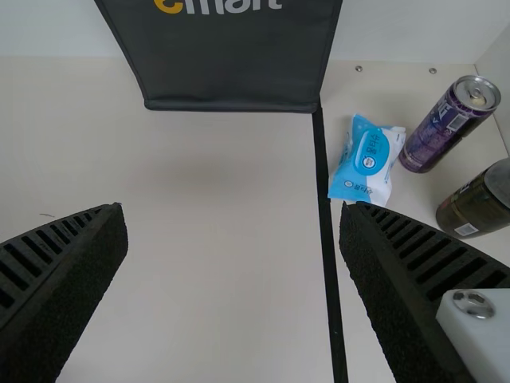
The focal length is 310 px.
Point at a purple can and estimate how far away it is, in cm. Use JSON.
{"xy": [445, 125], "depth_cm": 39.8}
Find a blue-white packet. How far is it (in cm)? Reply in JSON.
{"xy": [370, 159], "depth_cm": 44.2}
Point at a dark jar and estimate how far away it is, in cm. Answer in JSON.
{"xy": [481, 199], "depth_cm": 37.5}
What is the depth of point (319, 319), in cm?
40.5
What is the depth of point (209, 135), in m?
0.52
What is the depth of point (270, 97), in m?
0.52
